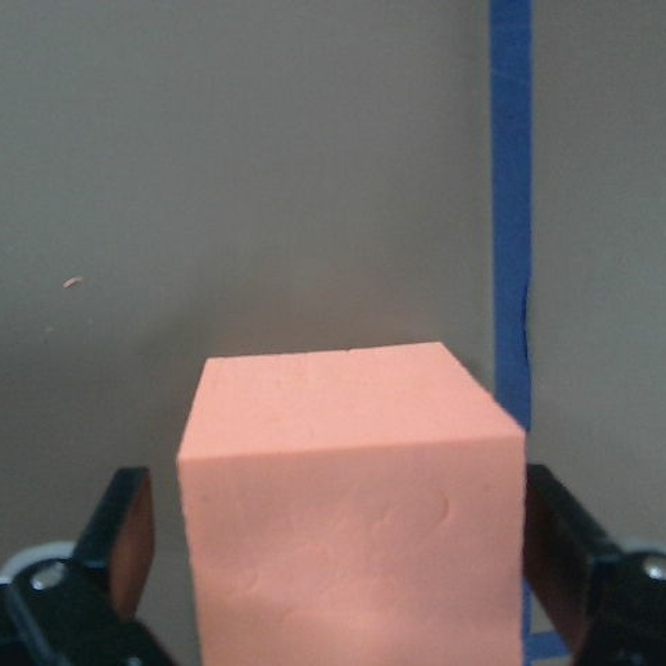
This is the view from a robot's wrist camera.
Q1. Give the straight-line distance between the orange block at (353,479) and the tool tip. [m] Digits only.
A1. 0.044

